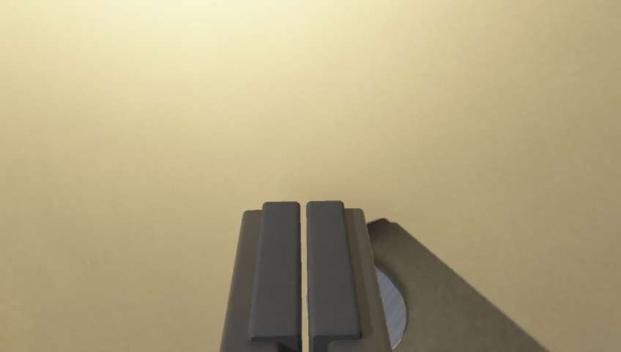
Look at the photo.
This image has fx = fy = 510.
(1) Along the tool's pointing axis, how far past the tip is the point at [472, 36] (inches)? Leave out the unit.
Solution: 0.2
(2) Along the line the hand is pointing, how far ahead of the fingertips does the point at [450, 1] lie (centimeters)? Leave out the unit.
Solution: 0.9
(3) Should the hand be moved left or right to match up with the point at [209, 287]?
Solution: left
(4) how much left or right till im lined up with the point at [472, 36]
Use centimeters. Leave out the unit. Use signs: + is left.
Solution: -2.9
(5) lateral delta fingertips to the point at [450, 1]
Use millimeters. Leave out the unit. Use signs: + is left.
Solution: -26
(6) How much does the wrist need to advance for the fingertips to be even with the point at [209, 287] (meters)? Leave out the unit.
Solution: 0.014
